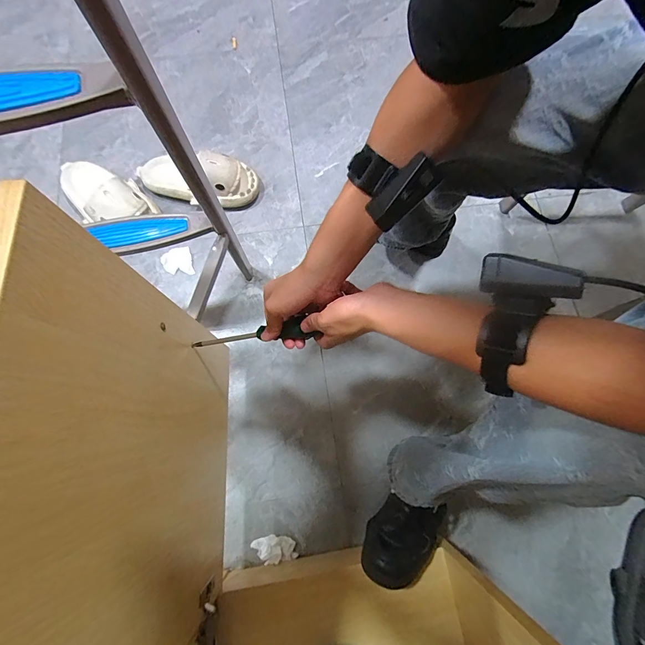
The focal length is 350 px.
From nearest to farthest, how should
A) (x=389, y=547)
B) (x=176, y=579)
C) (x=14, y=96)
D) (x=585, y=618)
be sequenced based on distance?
(x=14, y=96), (x=176, y=579), (x=389, y=547), (x=585, y=618)

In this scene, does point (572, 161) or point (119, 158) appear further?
point (119, 158)

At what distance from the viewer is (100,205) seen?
0.77 m

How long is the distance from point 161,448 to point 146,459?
3.3cm

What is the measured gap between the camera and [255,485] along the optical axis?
0.70 metres

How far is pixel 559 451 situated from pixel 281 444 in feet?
1.73

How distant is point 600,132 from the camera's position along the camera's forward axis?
35.9 centimetres

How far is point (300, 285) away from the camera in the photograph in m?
0.39

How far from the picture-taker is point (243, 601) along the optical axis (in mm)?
560

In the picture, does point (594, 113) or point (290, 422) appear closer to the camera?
point (594, 113)

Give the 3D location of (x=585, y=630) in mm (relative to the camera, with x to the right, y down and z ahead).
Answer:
(472, 553, 633)

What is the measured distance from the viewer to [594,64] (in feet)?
1.11

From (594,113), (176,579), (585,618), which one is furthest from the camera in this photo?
(585,618)

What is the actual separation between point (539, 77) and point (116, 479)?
1.766ft

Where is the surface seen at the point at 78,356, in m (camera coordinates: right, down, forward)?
(-0.180, 0.025, 0.260)

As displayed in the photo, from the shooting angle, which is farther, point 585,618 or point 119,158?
point 119,158

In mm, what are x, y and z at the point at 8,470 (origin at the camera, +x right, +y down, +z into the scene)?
(-176, 83, 198)

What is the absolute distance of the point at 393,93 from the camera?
1.100ft

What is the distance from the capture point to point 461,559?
0.54m

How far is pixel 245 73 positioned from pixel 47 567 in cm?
110.9

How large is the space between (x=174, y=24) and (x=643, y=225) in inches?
52.57

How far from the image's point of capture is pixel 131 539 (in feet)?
1.04

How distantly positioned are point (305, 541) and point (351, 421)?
236 millimetres
